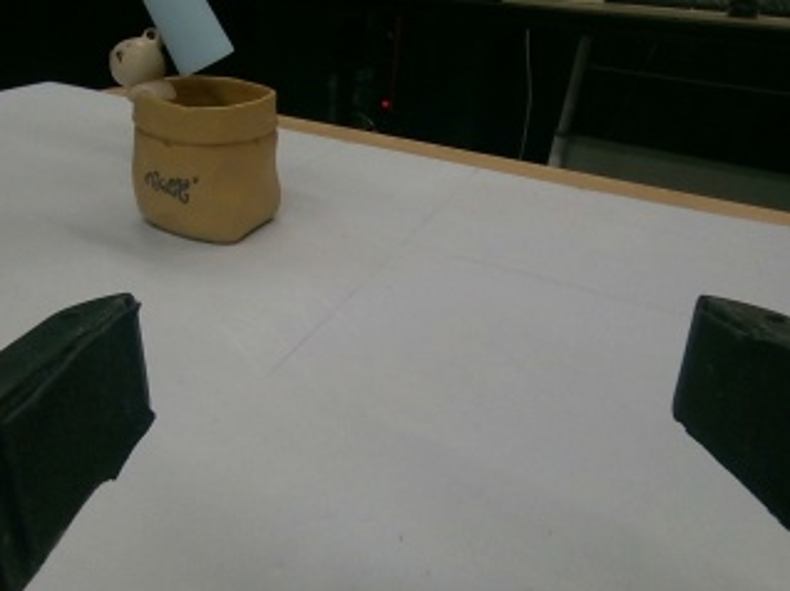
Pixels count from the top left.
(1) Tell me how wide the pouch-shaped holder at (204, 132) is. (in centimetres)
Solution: 7.6
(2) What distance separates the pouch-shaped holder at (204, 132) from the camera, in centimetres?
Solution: 27.2
